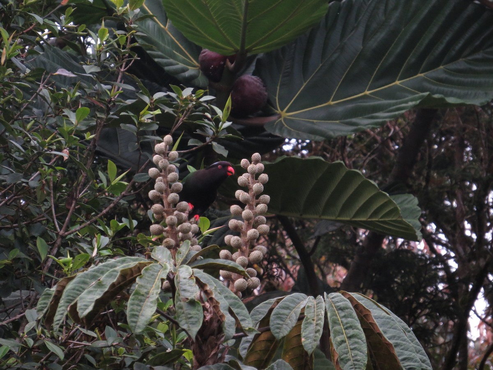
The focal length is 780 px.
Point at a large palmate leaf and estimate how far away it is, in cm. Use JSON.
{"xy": [337, 197], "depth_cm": 173.3}
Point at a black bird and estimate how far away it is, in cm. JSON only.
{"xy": [204, 186], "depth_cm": 141.0}
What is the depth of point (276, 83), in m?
1.928
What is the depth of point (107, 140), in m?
1.902
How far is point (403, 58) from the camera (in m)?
1.867
